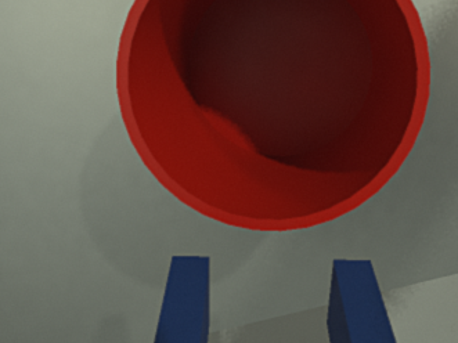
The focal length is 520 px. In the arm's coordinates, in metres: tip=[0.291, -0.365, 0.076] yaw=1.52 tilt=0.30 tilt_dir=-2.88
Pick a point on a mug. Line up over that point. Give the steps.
Mug: at (280, 65)
Where the gripper would land: (281, 186)
Offset right in the image ≈ -0.001 m
Offset up in the image ≈ 0.049 m
Image right, in the arm's axes = (cos(yaw), sin(yaw)) = (cos(1.52), sin(1.52)) = (0.051, 0.999)
Image up, in the arm's axes = (-sin(yaw), cos(yaw)) = (-0.999, 0.051)
Move = offset right × image right + offset up × image up = -0.001 × (0.051, 0.999) + 0.049 × (-0.999, 0.051) = (-0.049, 0.001) m
Target = tip + move = (0.291, -0.365) + (-0.049, 0.001) = (0.242, -0.364) m
Length of the move = √((-0.049)² + 0.001²) = 0.049 m
Lined up before the move (within 0.02 m)? 0.049 ≥ 0.02, so no
